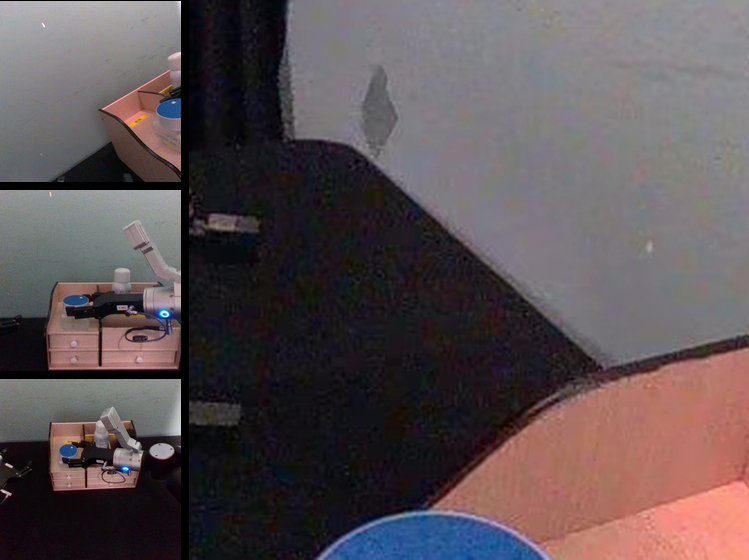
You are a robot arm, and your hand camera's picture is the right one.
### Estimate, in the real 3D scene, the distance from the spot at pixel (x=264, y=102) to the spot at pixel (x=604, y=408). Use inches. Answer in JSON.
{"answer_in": 29}

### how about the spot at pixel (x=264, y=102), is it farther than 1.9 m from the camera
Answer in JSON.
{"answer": false}

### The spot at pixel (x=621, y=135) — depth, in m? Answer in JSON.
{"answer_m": 0.47}

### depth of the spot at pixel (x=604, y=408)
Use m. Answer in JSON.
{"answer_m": 0.25}

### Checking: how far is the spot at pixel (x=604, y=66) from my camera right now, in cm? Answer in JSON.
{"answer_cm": 47}

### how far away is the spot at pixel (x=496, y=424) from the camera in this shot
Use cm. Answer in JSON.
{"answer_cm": 45}

